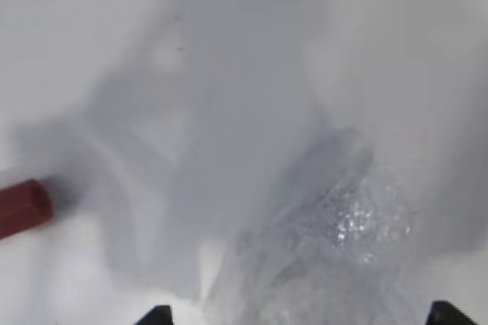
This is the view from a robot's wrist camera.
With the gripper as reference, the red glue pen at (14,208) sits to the left.
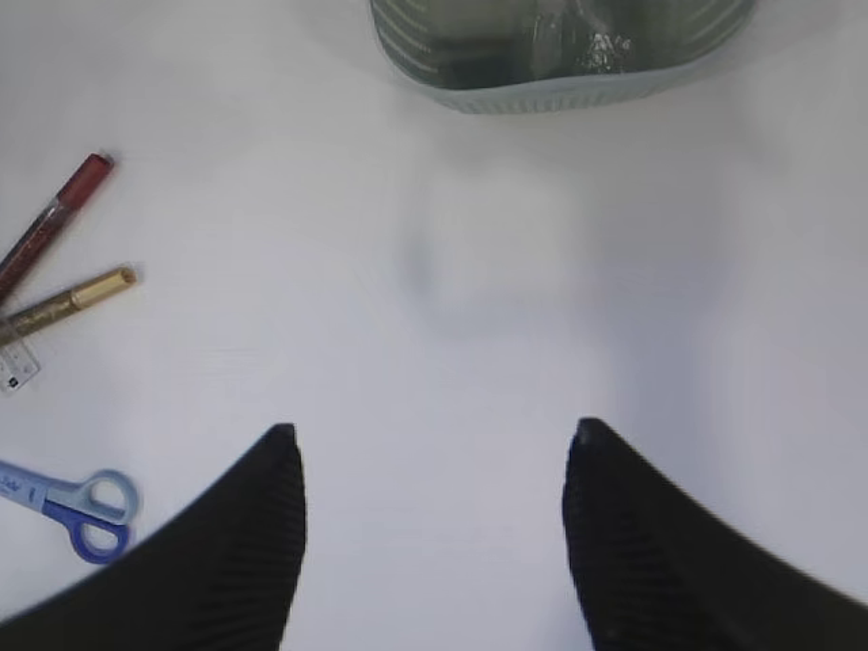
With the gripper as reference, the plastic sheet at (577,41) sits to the right.
